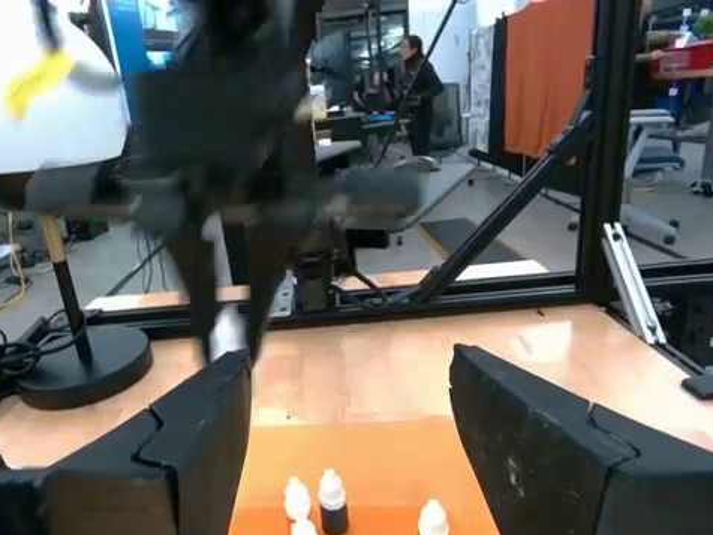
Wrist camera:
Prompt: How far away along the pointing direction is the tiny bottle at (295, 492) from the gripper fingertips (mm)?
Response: 170 mm or so.

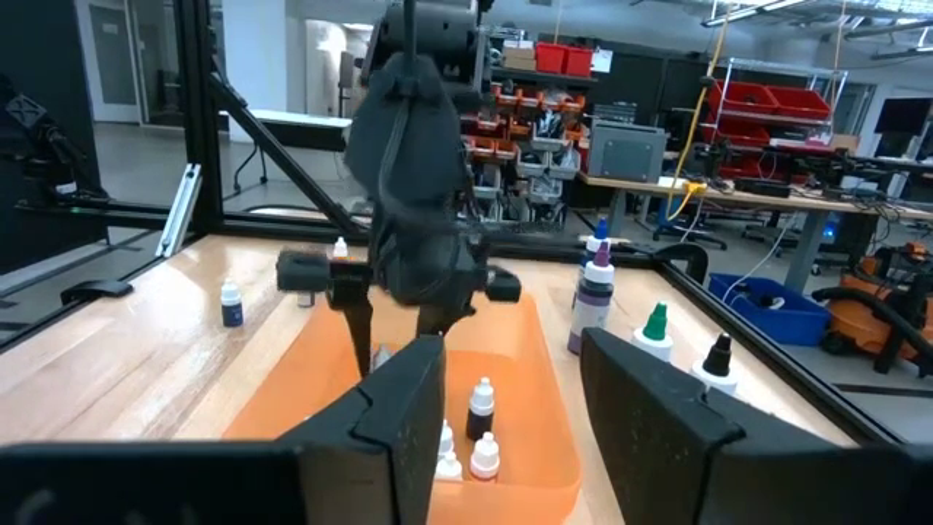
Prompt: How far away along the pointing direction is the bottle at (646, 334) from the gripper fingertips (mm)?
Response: 195 mm or so.

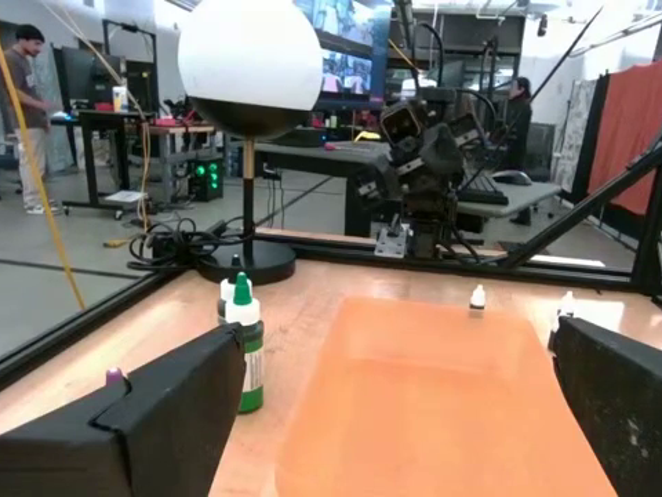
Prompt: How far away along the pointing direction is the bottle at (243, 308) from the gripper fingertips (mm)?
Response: 224 mm or so.

